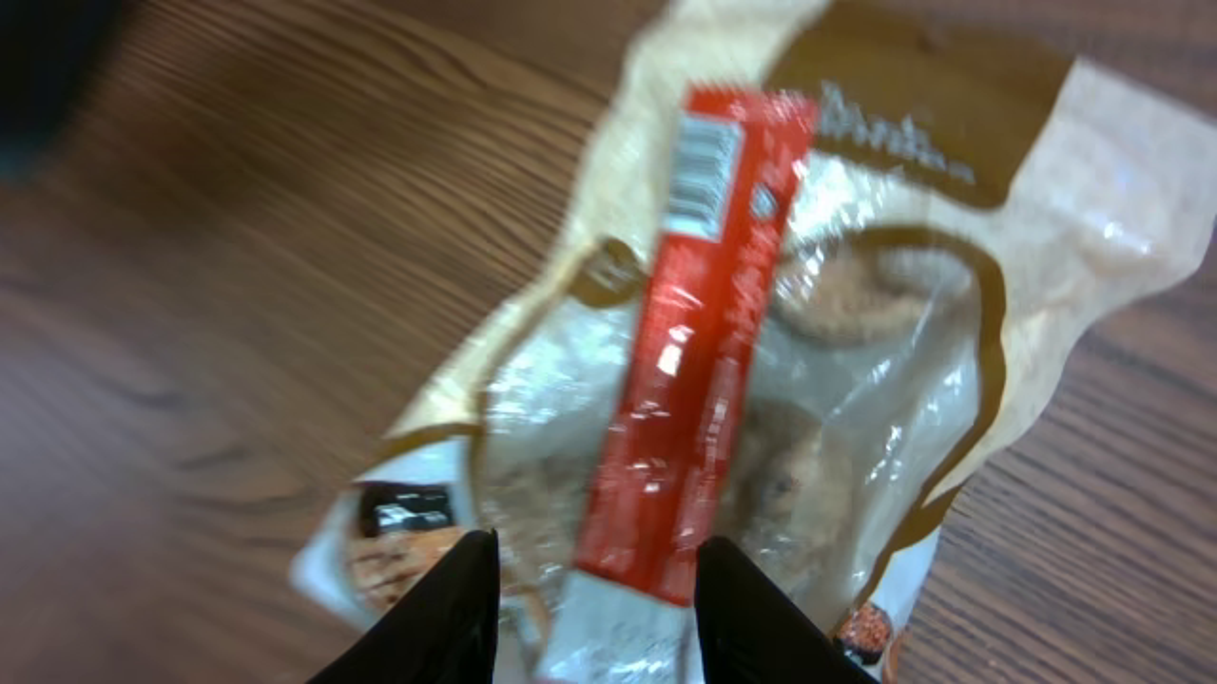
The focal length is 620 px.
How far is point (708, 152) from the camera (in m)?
0.153
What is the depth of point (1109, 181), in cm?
14.5
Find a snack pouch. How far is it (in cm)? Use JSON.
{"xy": [1003, 209], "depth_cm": 14.1}
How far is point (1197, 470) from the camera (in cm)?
14.8
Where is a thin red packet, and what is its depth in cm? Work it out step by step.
Position in the image: (746, 126)
Endpoints: (627, 375), (741, 404)
Size in pixels = √((741 - 627)² + (404 - 375)²) = 118 px
Actual size ≈ 2.7 cm
Distance from the camera = focal length · actual size / size in pixels = 620 · 2.7 / 118 = 14.2 cm
